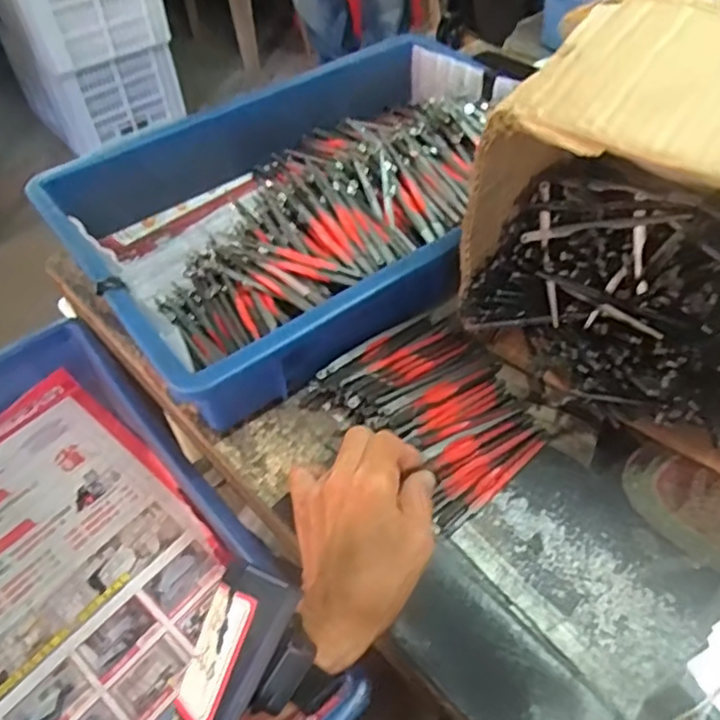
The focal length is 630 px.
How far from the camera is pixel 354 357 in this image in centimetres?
47.4

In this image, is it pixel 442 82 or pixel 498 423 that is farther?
pixel 442 82

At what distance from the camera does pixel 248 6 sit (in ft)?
6.343

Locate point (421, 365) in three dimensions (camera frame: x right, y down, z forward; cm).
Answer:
(4.4, 0.4, 44.9)

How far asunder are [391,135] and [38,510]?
1.402 feet

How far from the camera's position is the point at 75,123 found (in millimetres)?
1683

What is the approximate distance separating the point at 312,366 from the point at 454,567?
0.566 ft

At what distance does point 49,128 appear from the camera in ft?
6.239

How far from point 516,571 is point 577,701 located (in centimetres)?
7.5

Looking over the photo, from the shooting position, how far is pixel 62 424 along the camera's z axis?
595 mm

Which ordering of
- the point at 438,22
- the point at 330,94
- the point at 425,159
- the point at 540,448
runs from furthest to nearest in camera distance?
the point at 438,22 → the point at 330,94 → the point at 425,159 → the point at 540,448

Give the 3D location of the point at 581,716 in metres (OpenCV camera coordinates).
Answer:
(0.112, 0.180, 0.318)

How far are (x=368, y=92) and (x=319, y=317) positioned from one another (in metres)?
0.363

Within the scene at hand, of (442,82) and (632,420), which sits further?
(442,82)

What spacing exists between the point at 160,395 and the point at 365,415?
164 mm

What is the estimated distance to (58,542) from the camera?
0.514 m

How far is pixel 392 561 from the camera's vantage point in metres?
0.314

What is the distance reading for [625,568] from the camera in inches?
14.84

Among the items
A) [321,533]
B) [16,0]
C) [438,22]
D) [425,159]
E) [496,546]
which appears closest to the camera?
[321,533]

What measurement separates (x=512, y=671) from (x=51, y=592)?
1.165 feet

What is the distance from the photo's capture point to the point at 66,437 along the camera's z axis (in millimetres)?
586

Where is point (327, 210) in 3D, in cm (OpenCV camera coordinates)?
(-2.4, -11.0, 46.3)
